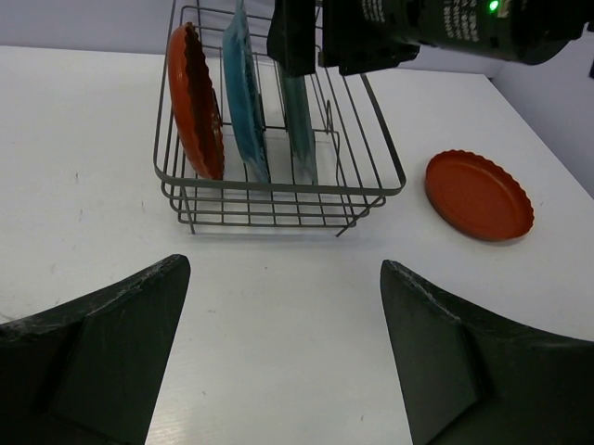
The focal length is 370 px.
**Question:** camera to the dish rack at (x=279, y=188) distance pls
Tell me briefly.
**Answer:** That's 33.8 cm.

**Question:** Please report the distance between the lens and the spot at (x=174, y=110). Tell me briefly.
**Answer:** It's about 33.7 cm away.

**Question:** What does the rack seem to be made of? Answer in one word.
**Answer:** Metal

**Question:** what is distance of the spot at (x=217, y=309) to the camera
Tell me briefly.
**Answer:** 36.9 cm.

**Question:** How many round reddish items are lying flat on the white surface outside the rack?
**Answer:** There is one round reddish item lying flat outside the rack.

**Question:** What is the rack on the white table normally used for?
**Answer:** It is normally used for holding dishes upright while they dry.

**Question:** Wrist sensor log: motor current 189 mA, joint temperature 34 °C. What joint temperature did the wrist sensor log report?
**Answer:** The joint temperature was 34 °C.

